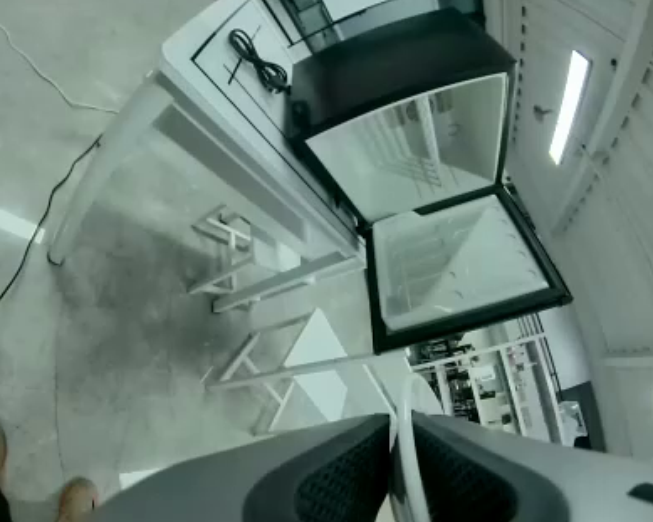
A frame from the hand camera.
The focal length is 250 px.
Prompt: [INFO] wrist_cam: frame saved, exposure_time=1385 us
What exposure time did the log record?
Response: 1385 us

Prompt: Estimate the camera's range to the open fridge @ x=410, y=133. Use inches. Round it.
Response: Close to 29 inches.

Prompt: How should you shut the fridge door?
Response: Push the door gently along its hinge arc until it seals, keeping your gripper clear of the closing gap.

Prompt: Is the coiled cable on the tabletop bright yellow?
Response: No, it's black.

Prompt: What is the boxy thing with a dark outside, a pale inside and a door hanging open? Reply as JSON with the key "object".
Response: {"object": "mini fridge"}

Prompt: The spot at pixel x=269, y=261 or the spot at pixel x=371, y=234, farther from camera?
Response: The spot at pixel x=269, y=261, by depth.

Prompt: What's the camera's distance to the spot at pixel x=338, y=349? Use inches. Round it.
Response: Depth: 43 inches.

